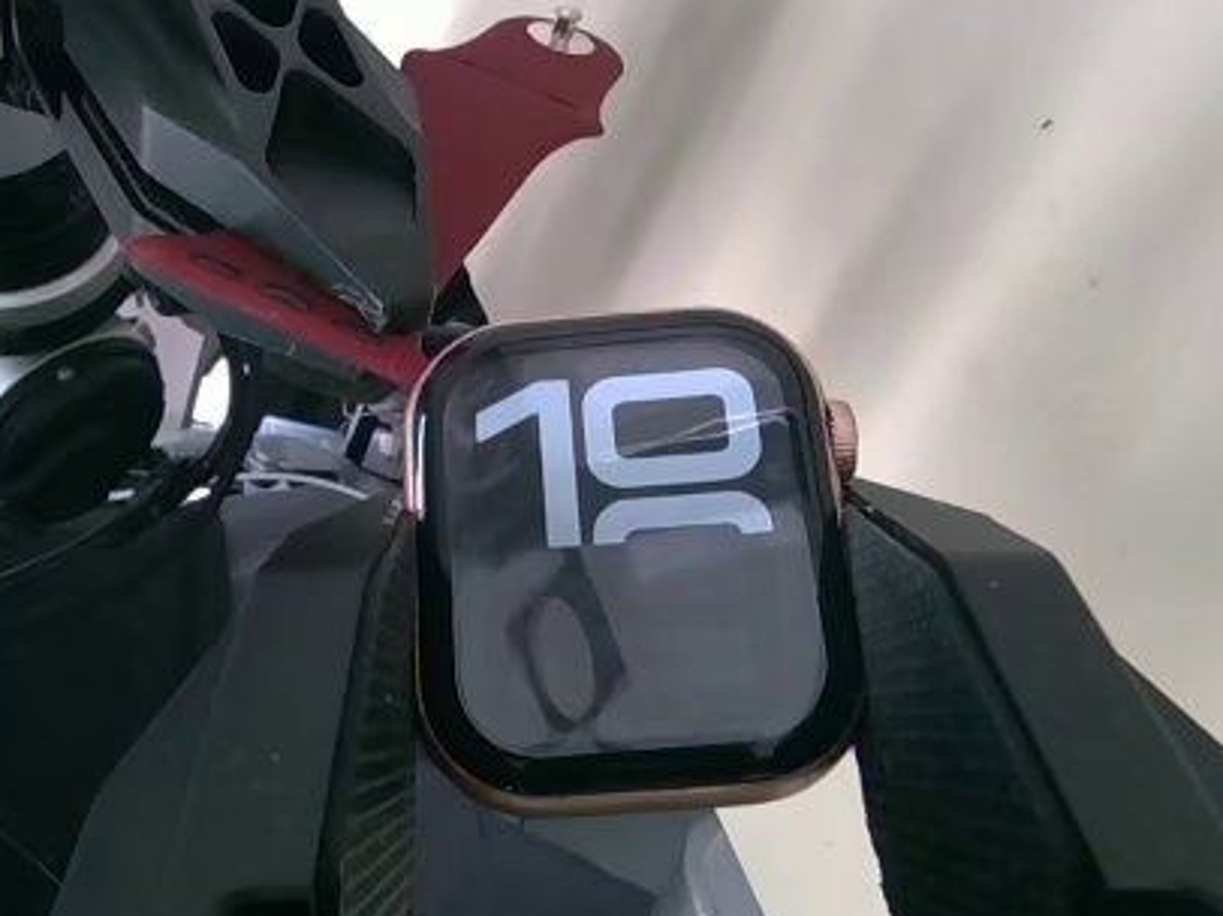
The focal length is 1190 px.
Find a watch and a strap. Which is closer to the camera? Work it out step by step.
Watch: at (634, 558), depth ≈ 9.3 cm
Strap: at (438, 182), depth ≈ 11.3 cm
Depths: 9.3 < 11.3
Answer: watch
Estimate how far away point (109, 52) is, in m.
0.113
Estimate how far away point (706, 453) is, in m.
0.096
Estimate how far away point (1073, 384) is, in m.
0.156
